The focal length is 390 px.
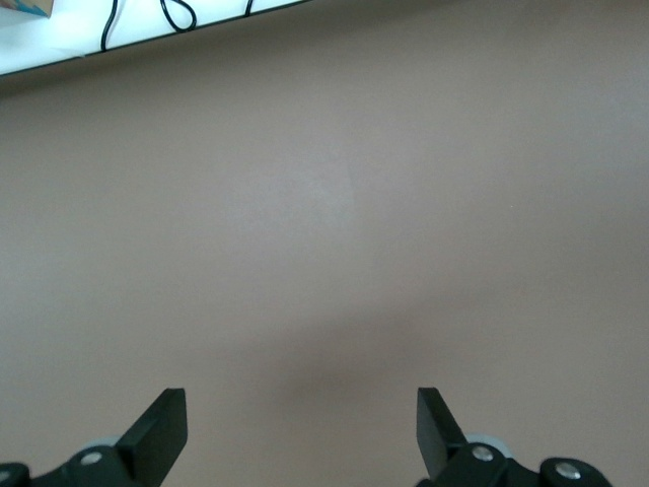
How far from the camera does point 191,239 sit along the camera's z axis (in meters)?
0.557

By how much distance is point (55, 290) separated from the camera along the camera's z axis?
0.562m

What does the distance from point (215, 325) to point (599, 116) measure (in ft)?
2.018

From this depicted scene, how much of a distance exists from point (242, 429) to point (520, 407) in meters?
0.399

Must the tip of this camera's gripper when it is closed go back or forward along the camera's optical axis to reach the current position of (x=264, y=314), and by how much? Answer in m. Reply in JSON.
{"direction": "forward", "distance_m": 0.395}

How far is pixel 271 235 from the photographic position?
555 mm

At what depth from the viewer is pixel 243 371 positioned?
0.562 meters

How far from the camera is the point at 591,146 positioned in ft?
1.787

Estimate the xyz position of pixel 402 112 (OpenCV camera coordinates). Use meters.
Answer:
(0.104, -0.189, 0.547)

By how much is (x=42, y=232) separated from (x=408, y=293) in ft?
1.741

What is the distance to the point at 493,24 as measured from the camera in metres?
0.541

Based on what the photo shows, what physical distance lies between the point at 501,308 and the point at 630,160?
0.897 feet

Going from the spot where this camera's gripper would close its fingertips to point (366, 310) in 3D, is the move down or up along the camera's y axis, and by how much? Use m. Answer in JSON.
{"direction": "down", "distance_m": 0.027}

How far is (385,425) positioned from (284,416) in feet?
0.480

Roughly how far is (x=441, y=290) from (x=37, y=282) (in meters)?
0.580

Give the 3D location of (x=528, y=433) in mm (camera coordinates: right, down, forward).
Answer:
(287, 265, 555)

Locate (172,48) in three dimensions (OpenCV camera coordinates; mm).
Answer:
(-219, -282, 551)

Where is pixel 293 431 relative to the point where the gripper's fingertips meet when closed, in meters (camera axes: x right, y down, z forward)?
(-0.039, 0.203, 0.400)

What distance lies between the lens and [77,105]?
554 millimetres

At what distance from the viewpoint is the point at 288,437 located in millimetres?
565

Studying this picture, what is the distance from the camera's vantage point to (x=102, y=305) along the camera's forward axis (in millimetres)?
562

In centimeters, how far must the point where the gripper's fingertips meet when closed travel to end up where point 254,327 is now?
41.0
